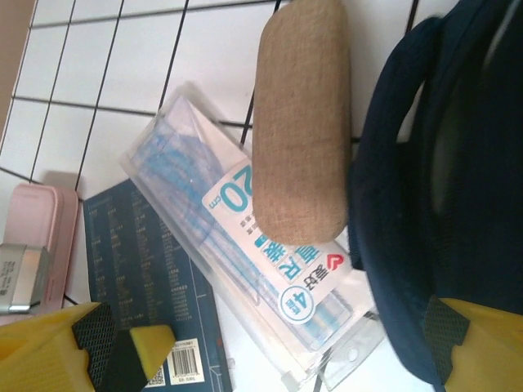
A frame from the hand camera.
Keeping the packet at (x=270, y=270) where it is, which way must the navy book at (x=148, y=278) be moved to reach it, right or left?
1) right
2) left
1
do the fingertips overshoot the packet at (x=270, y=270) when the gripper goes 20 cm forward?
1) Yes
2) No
1
